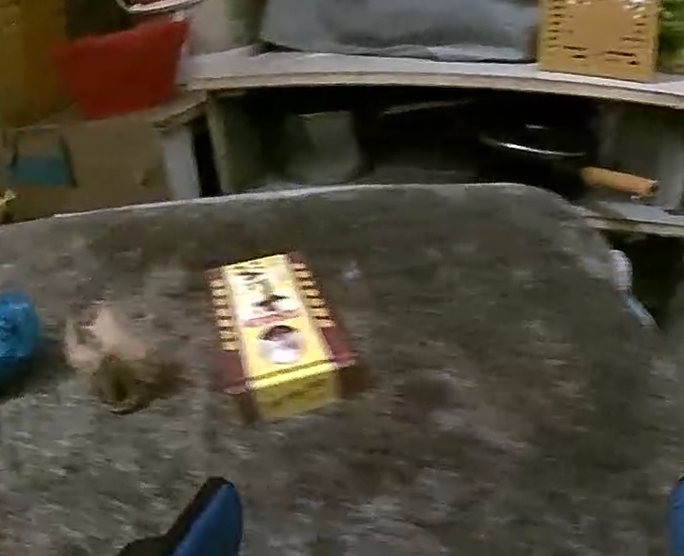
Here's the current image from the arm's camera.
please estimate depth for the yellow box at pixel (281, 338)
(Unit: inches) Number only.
11.1
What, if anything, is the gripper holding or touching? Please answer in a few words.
Nothing visible.
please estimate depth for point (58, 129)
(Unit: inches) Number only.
31.3
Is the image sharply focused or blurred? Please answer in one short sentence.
The image is noticeably blurred.
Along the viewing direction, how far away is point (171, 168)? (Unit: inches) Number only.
30.1
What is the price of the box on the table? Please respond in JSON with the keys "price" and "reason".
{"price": null, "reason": "The price cannot be determined from the photo."}
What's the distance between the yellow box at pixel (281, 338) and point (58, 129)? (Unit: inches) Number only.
27.6
